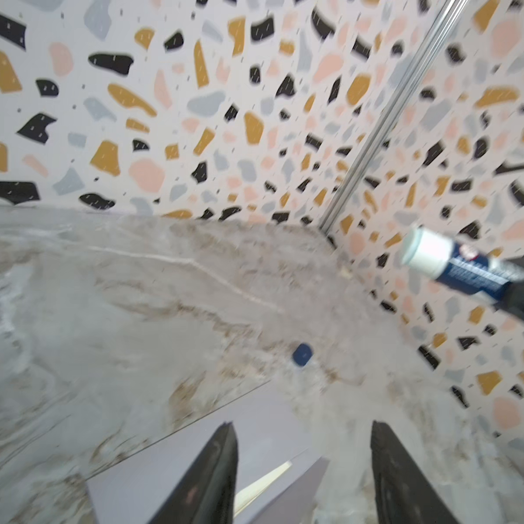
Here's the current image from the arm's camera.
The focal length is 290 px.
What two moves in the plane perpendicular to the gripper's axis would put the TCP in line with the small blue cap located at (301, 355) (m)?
left: 0.002 metres, down: 0.216 metres
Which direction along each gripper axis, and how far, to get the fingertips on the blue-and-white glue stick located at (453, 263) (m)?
right: 0.083 metres, up: 0.021 metres, forward: 0.085 metres
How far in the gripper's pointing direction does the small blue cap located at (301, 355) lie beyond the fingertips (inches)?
11.5 inches
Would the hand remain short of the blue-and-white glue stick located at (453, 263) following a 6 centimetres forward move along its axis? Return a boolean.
true
